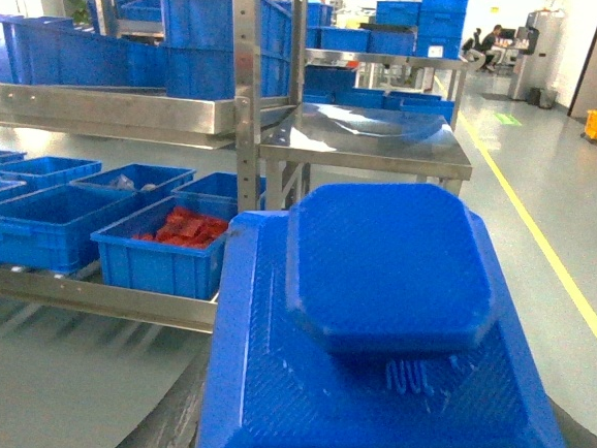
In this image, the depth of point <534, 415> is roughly 6.0 cm.
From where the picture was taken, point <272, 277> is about 7.0 cm away.
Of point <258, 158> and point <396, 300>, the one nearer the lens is point <396, 300>.
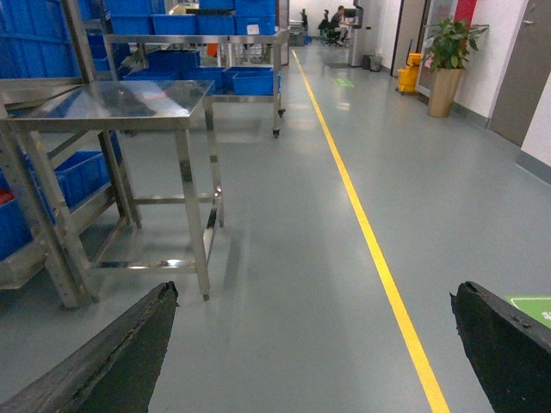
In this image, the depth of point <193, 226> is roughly 126.2 cm.
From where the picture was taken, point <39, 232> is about 120.5 cm away.
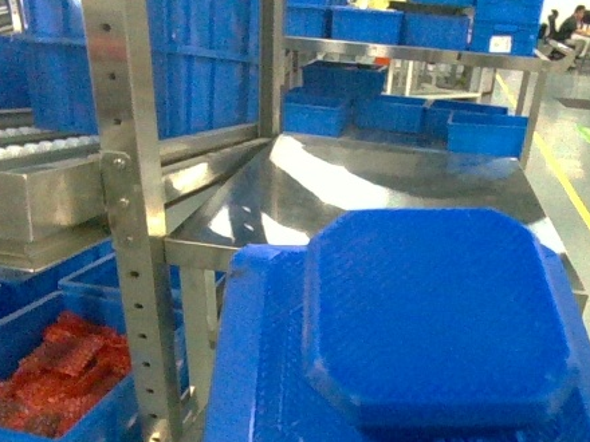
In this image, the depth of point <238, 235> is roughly 76.8 cm.
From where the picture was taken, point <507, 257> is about 6.4 cm away.
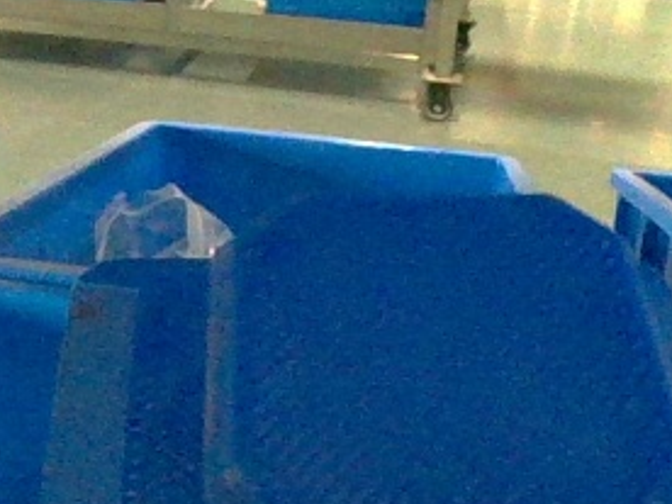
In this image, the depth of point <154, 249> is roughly 70.4 cm.
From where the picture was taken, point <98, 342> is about 7.0 cm away.
